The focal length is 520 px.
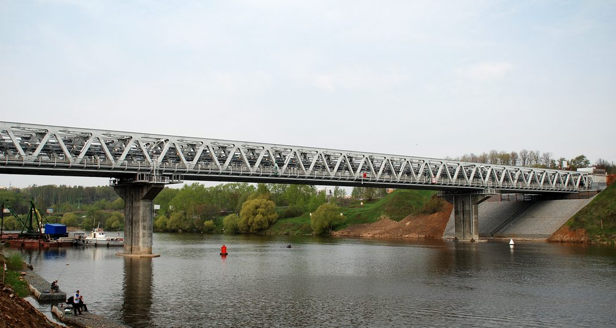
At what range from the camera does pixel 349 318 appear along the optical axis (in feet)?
105

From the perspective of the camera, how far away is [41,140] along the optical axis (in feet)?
219

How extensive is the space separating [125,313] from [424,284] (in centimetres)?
2573

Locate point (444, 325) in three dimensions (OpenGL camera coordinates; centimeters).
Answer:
(793, -936, -3003)

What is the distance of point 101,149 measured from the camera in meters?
76.9

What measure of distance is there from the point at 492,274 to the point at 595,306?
57.5 ft

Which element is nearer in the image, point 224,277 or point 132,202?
point 224,277

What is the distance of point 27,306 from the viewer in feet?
84.7

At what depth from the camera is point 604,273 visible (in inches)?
2098

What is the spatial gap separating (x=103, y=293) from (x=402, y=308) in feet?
75.2

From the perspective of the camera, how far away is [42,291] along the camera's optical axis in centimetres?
3666

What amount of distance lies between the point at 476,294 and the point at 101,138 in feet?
174

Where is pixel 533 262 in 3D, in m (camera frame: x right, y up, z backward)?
(29.02, -12.58, -66.38)

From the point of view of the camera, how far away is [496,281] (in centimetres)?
4828

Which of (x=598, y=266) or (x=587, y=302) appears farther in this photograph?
(x=598, y=266)

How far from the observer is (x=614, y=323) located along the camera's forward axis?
30797 millimetres

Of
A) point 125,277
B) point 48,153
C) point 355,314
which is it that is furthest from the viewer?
point 48,153

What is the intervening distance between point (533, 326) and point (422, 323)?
20.7 ft

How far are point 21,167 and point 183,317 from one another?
145 ft

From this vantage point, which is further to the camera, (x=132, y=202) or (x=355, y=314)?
(x=132, y=202)

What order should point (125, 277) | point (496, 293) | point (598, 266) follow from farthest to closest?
point (598, 266) > point (125, 277) > point (496, 293)

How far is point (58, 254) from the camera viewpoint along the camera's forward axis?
79812 millimetres

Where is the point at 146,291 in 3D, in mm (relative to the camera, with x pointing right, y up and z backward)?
(-13079, -10325, -41969)
